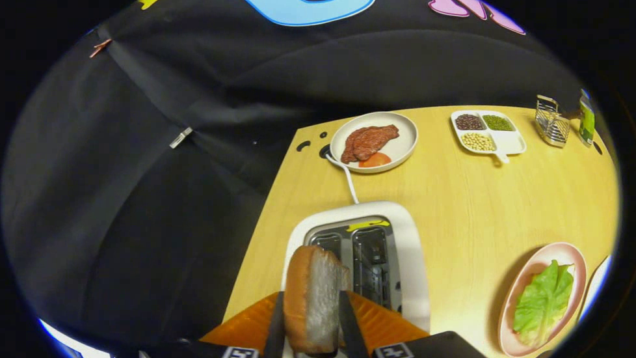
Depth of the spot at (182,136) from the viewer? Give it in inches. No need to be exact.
Looks like 25 in.

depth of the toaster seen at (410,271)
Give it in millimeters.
The camera is 129 mm from the toaster seen at (410,271).

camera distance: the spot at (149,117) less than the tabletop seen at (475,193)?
No.

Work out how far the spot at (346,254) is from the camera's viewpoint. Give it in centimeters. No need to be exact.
Around 16 cm.

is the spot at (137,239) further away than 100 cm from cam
No.

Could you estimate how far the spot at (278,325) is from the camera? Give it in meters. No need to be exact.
Depth: 0.08 m.

